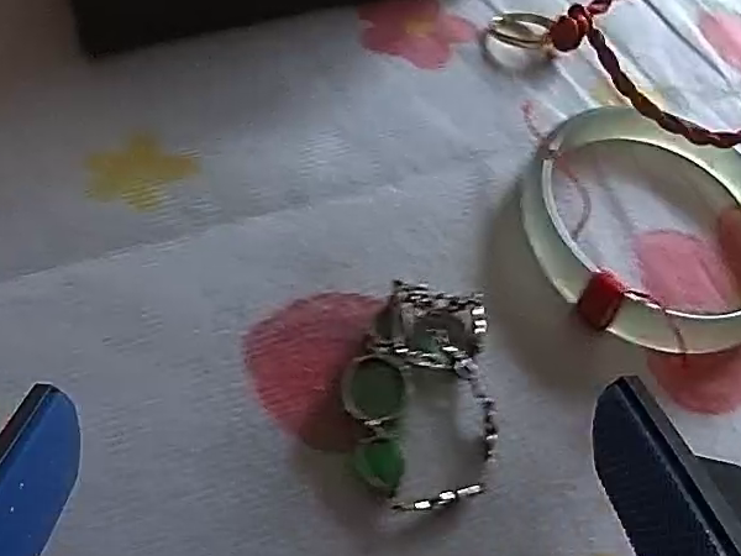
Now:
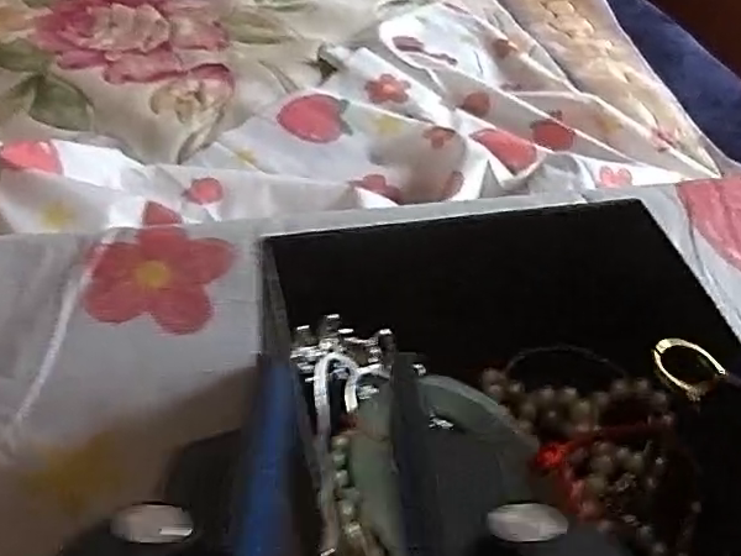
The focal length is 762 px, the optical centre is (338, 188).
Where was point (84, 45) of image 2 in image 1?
out of view
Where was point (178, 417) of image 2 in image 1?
out of view
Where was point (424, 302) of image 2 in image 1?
out of view
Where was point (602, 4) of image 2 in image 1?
out of view
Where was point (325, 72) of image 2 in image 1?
out of view
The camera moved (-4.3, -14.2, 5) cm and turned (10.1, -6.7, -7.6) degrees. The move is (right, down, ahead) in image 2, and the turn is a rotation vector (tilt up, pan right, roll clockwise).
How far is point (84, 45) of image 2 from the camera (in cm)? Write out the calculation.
Same point in image 1: out of view, so can't triangulate
Depth: about 90.9 cm
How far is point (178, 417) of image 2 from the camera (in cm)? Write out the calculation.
Same point in image 1: out of view, so can't triangulate
Depth: about 22.7 cm
